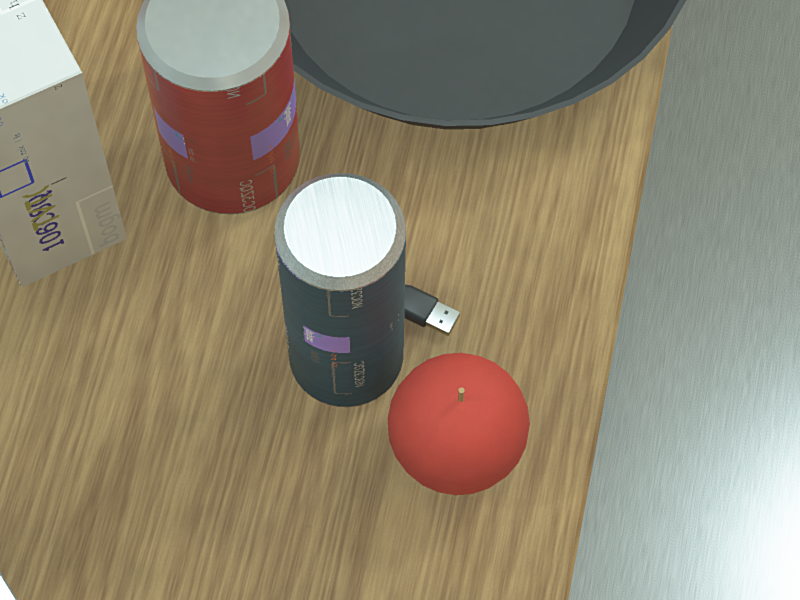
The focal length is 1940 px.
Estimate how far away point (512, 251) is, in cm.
92.3
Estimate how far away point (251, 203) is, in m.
0.919
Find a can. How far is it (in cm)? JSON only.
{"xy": [222, 98], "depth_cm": 82.8}
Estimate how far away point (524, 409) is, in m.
0.844
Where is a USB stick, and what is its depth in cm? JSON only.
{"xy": [428, 311], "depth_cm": 90.0}
